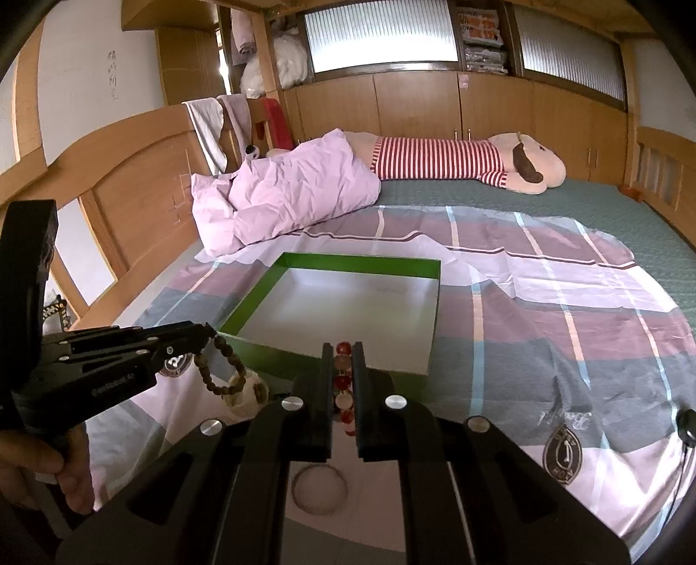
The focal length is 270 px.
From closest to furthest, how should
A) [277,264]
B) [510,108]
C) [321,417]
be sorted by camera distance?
[321,417], [277,264], [510,108]

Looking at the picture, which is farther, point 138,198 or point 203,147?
point 203,147

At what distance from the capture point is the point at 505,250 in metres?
0.498

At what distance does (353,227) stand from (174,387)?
0.543 m

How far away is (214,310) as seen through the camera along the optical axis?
0.485 meters

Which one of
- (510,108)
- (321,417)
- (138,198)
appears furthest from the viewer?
(510,108)

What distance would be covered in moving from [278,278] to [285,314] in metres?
0.067

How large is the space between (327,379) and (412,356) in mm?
275

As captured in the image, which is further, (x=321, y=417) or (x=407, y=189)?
(x=407, y=189)

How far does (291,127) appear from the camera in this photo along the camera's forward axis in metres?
1.177

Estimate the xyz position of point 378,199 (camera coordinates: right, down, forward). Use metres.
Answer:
(0.109, -0.270, 0.830)

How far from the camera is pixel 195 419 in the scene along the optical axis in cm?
29.1

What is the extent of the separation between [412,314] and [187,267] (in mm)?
591

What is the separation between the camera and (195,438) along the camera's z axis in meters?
0.055

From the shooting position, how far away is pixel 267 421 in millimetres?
65

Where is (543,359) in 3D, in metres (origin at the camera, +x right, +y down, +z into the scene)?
(0.268, 0.103, 0.277)

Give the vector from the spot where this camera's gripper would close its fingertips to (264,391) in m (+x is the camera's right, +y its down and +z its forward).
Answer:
(-0.103, 0.103, 0.184)

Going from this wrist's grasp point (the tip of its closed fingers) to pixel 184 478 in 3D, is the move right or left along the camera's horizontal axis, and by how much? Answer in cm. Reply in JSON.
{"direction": "left", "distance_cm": 4.1}

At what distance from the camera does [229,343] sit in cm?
33.2

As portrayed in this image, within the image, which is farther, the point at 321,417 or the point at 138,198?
the point at 138,198

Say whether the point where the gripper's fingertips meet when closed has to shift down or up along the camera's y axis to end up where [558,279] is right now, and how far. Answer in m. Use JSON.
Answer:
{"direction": "up", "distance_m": 0.044}

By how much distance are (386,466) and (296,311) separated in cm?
29.0

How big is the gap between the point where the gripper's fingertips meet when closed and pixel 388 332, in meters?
0.262

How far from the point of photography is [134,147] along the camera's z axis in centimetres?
45.1

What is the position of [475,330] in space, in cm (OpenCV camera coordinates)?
(19.2, 6.9, 35.5)

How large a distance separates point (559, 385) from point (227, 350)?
1.241ft

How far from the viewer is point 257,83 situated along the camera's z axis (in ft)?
3.293
